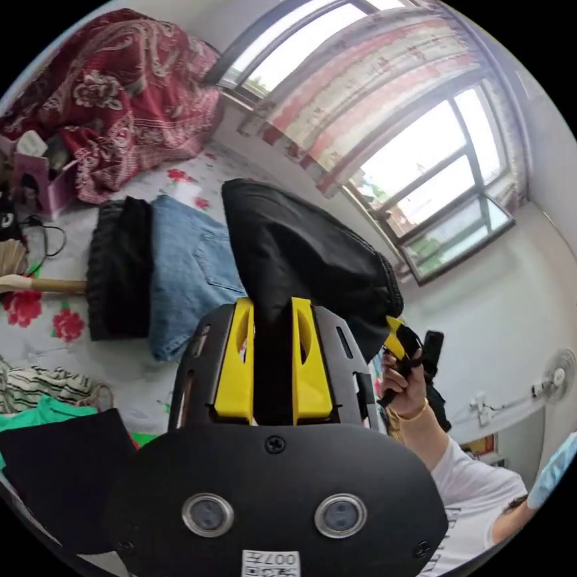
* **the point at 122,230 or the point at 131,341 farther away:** the point at 131,341
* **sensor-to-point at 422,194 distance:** 1293 mm
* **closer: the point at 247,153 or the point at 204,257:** the point at 204,257
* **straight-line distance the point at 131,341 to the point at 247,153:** 1109 mm
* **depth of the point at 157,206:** 249 mm
